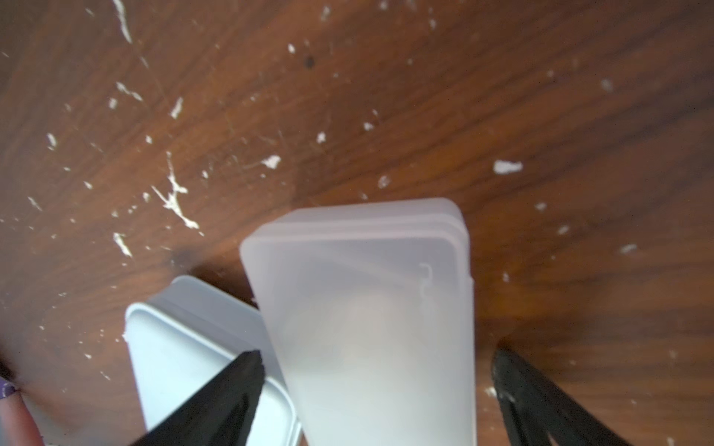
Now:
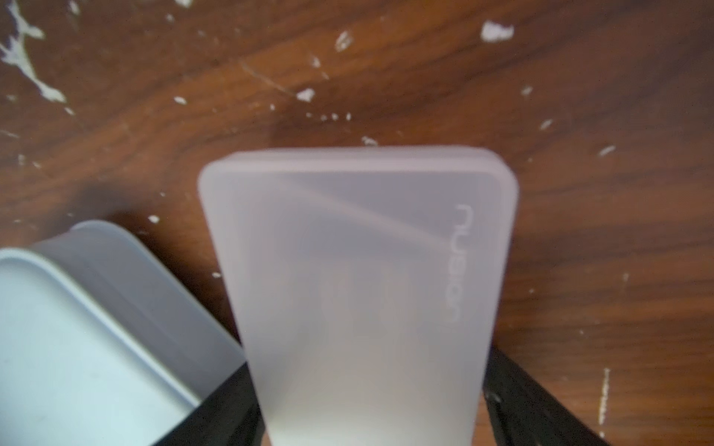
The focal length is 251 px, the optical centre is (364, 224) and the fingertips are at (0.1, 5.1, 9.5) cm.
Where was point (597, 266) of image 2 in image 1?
[638, 343]
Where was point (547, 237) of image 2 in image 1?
[581, 318]
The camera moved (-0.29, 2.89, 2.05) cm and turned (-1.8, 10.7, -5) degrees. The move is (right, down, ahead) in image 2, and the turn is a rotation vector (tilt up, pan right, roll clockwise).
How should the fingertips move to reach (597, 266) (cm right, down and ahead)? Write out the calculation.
Same point in image 1: (638, 343)
Lens distortion: small, but non-square pixels can throw off triangulation
Depth ≈ 7.8 cm
Right of the camera = (x - centre x) × depth / focal length = (597 - 364) × 7.8 / 251 = 7.2 cm
Down from the camera = (y - centre y) × depth / focal length = (266 - 224) × 7.8 / 251 = 1.3 cm
From the fingertips = (right, down, depth) - fingertips = (7.2, 1.3, 7.8) - (0.1, 5.1, 9.5) = (7.1, -3.8, -1.7) cm
Between the fingers? no
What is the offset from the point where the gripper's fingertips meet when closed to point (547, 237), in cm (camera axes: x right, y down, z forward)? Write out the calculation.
Same point in image 1: (581, 318)
Lens distortion: small
With the camera's turn undone = (581, 318) rotated by (1.8, -10.7, 5) degrees = (501, 312)
Shift in y = 312 - 237 = 75 px
Pixels from centre = 312 - 224 = 88 px
Depth = (focal length × move down - pixels from centre × move ahead) / shift = (251 × 2.89 - 88 × 2.05) / 75 = (725.39 - 180.4) / 75 = 544.99 / 75 = 7.3 cm
Right of the camera = (x - centre x) × depth / focal length = (547 - 364) × 7.3 / 251 = 5.3 cm
Down from the camera = (y - centre y) × depth / focal length = (237 - 224) × 7.3 / 251 = 0.4 cm
From the fingertips = (right, down, depth) - fingertips = (5.3, 0.4, 7.3) - (0.1, 5.1, 9.5) = (5.2, -4.7, -2.2) cm
Between the fingers? no
